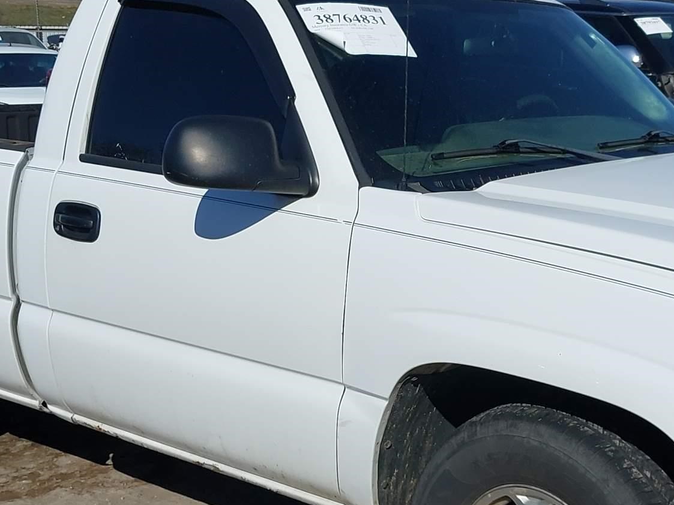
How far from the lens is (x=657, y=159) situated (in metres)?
3.71

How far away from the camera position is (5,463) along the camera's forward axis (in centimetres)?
528

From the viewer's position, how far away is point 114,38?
13.6 feet

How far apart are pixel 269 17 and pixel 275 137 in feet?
1.62

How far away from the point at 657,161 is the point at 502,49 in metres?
0.67

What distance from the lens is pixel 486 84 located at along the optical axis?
3804 mm

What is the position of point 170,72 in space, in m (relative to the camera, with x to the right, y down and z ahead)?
(-0.54, -0.58, 3.99)

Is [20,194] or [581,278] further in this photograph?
[20,194]

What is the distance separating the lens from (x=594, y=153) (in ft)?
12.2

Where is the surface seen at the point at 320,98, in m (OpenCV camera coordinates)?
(-0.04, -0.44, 3.45)

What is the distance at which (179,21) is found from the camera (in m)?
3.99

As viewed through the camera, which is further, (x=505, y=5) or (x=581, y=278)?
(x=505, y=5)

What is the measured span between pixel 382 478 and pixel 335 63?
1212 mm

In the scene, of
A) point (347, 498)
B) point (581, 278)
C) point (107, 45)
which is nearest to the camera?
point (581, 278)

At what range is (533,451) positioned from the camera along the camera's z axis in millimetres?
2870

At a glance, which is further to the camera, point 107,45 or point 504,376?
point 107,45

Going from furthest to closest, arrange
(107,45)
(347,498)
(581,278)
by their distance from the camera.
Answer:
(107,45)
(347,498)
(581,278)

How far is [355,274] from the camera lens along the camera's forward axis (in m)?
3.24

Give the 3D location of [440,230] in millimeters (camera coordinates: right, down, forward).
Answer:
(267, -56, 3072)

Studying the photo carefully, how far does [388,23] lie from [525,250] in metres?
1.17

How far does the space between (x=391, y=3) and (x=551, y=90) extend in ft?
1.98

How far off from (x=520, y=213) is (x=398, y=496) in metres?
0.93

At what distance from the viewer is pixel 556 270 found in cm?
283
